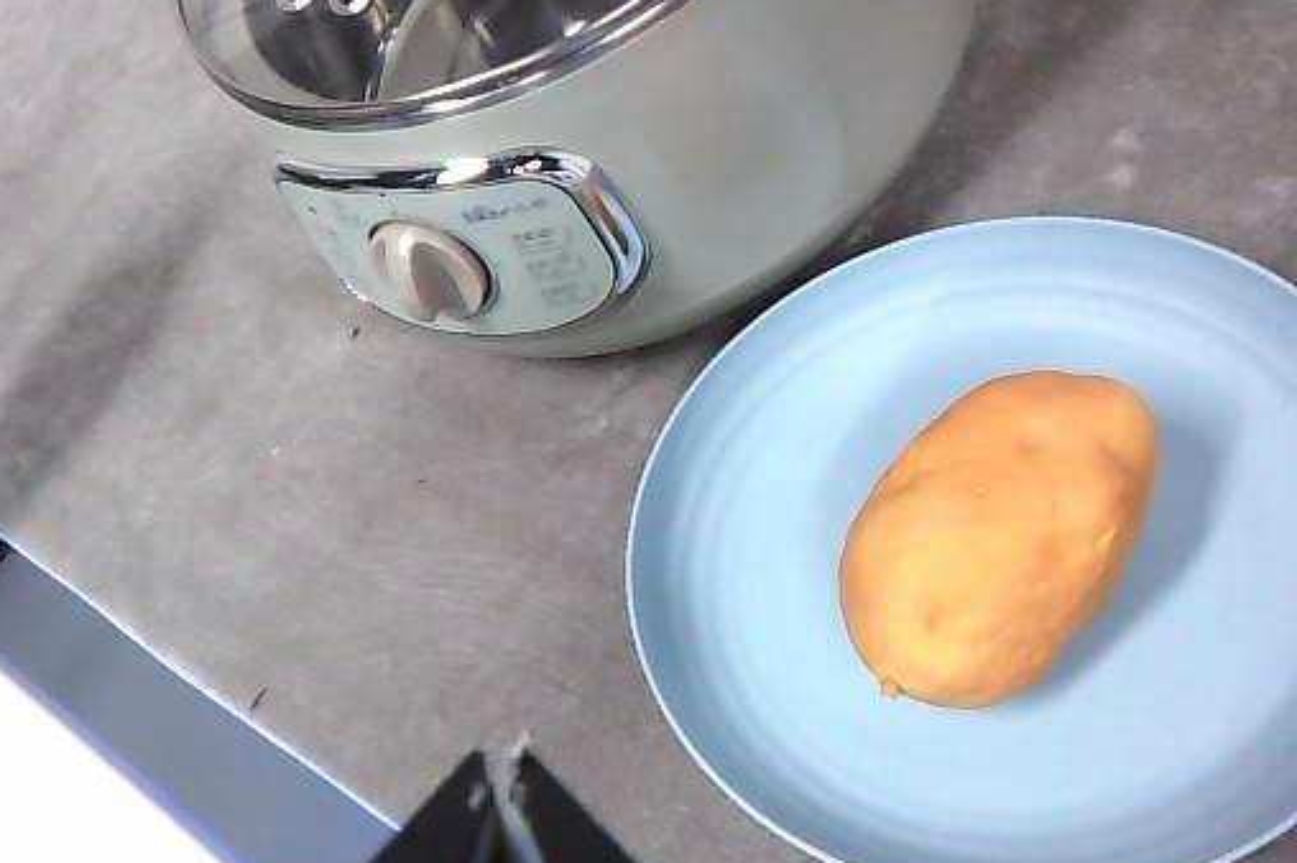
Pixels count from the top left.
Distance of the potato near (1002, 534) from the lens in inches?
11 in or so.
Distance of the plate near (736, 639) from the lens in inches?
14 in or so.
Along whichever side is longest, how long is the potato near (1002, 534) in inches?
Maybe 4 in.
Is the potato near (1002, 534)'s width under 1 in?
No
